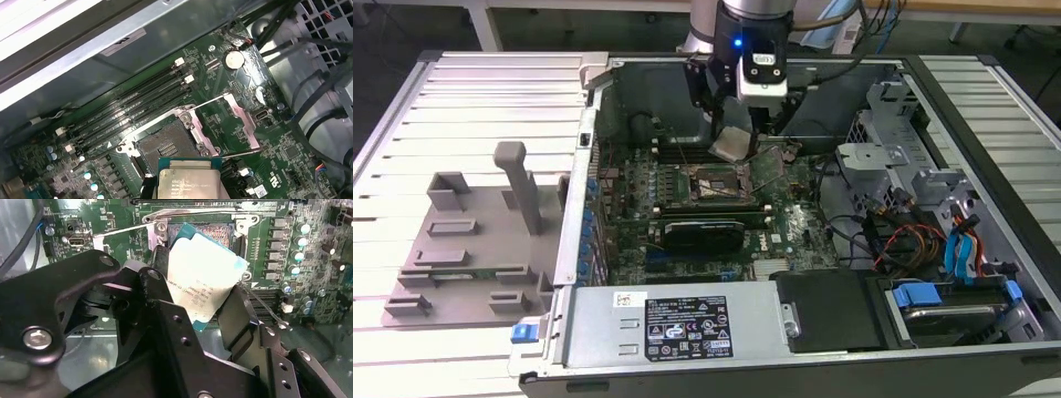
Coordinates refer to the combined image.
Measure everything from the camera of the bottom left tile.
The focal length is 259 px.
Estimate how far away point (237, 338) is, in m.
0.13
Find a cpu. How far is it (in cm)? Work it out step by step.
Position in the image: (205, 279)
Edge pixels: (169, 252), (227, 297)
Span in the image = sqrt((227 - 169)**2 + (297 - 252)**2) = 73 px
Physical span ~ 4.3 cm
Distance from the camera = focal length * physical span / span in the image = 259 * 4.3 / 73 = 15.3 cm
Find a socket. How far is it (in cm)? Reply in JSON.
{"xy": [217, 233], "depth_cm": 23.3}
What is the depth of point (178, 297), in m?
0.15
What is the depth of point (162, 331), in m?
0.08
